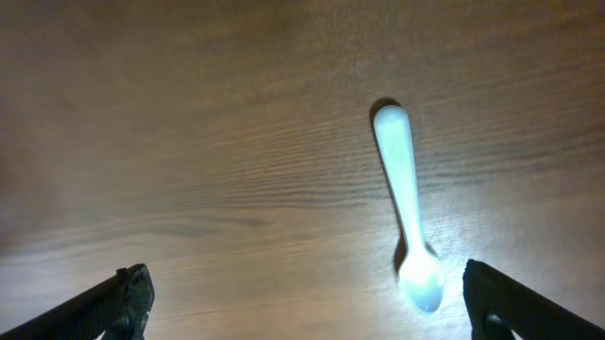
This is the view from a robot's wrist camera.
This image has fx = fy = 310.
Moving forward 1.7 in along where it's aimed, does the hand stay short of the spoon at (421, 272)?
yes

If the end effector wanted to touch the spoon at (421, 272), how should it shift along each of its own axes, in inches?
Using the gripper's own axes, the move from the fingertips to the spoon at (421, 272) is 3.5 in to the right, 3.6 in down and 4.1 in forward.

